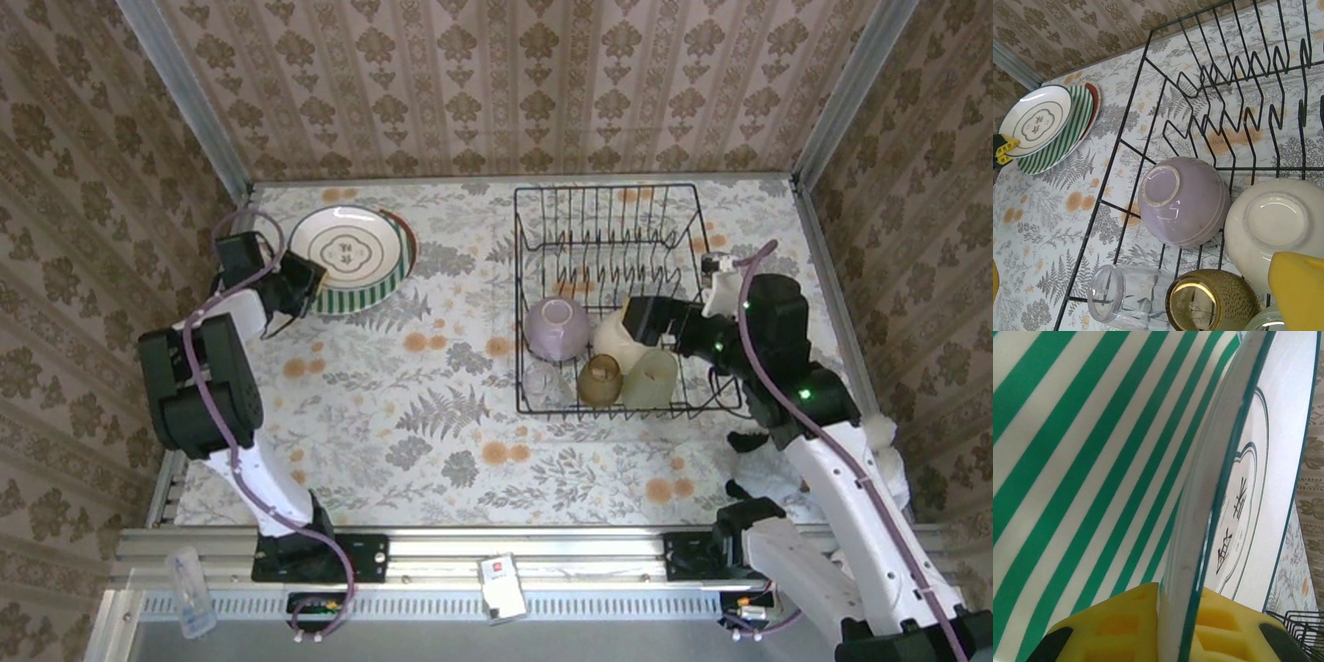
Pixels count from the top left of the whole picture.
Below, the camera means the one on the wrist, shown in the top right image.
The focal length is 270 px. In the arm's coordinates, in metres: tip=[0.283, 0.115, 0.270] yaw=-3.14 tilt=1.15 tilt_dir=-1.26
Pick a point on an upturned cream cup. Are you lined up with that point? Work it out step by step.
Upturned cream cup: pixel (1278, 223)
Spot straight below the gripper: (1280, 322)
Gap right in the image ≈ 0.035 m
Gap up in the image ≈ 0.062 m
Image right, in the arm's axes = (cos(yaw), sin(yaw)) = (cos(-3.14), sin(-3.14)) = (-1.000, -0.002)
Image up, in the arm's axes = (-sin(yaw), cos(yaw)) = (0.002, -1.000)
Move = gap right * image right + gap up * image up = 0.035 * (-1.000, -0.002) + 0.062 * (0.002, -1.000) = (-0.035, -0.062) m
New position = tip + move = (0.283, 0.115) + (-0.035, -0.062) = (0.248, 0.053) m
Length of the move = sqrt((-0.035)^2 + (-0.062)^2) = 0.071 m
Lined up (within 0.02 m)? 0.071 >= 0.02, so no
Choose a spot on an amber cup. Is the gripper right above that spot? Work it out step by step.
Amber cup: pixel (1213, 300)
Spot straight below the gripper: (1280, 322)
Gap right in the image ≈ -0.026 m
Gap up in the image ≈ 0.009 m
Image right, in the arm's axes = (cos(yaw), sin(yaw)) = (cos(-3.14), sin(-3.14)) = (-1.000, -0.002)
Image up, in the arm's axes = (-sin(yaw), cos(yaw)) = (0.002, -1.000)
Move = gap right * image right + gap up * image up = -0.026 * (-1.000, -0.002) + 0.009 * (0.002, -1.000) = (0.026, -0.009) m
New position = tip + move = (0.283, 0.115) + (0.026, -0.009) = (0.309, 0.106) m
Length of the move = sqrt(0.026^2 + (-0.009)^2) = 0.028 m
Lined up (within 0.02 m)? 0.028 >= 0.02, so no
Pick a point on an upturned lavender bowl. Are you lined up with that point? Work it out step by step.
Upturned lavender bowl: pixel (1183, 201)
Spot straight below the gripper: (1280, 322)
Gap right in the image ≈ -0.047 m
Gap up in the image ≈ 0.109 m
Image right, in the arm's axes = (cos(yaw), sin(yaw)) = (cos(-3.14), sin(-3.14)) = (-1.000, -0.002)
Image up, in the arm's axes = (-sin(yaw), cos(yaw)) = (0.002, -1.000)
Move = gap right * image right + gap up * image up = -0.047 * (-1.000, -0.002) + 0.109 * (0.002, -1.000) = (0.047, -0.109) m
New position = tip + move = (0.283, 0.115) + (0.047, -0.109) = (0.330, 0.006) m
Length of the move = sqrt(0.047^2 + (-0.109)^2) = 0.119 m
Lined up (within 0.02 m)? 0.119 >= 0.02, so no
